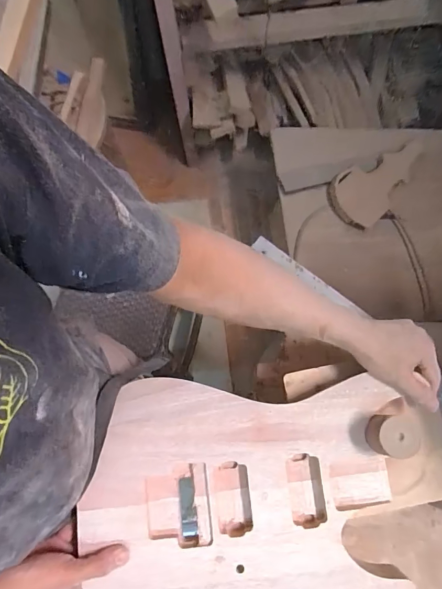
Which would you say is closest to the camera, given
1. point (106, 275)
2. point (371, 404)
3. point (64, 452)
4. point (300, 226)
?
point (106, 275)

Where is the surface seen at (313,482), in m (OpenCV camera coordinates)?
(0.118, 0.239, 0.451)

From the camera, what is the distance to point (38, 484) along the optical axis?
30.9 cm

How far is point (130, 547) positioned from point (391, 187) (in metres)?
1.15

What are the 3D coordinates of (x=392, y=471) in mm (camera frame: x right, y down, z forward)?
(230, 238, 477)

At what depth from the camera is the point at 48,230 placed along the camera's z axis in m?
0.22

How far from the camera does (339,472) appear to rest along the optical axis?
0.45 metres

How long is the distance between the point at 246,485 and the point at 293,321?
216 mm

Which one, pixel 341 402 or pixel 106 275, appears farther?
pixel 341 402

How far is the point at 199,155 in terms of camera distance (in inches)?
64.69

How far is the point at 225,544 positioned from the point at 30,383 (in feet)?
1.00

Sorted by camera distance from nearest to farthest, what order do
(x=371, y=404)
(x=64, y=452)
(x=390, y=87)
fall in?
(x=64, y=452) < (x=371, y=404) < (x=390, y=87)

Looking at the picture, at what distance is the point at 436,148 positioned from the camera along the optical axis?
1.22m

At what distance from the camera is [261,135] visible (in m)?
1.52

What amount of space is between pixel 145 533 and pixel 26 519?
15.9cm

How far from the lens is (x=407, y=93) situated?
1.41m

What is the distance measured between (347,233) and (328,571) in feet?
2.99

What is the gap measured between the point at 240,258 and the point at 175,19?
105.6 centimetres

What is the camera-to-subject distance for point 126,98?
4.913 feet

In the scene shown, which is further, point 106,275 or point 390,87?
point 390,87

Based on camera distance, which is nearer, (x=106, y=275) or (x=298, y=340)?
(x=106, y=275)

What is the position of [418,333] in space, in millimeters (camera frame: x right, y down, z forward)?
(240, 50, 450)

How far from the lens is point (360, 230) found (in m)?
1.13
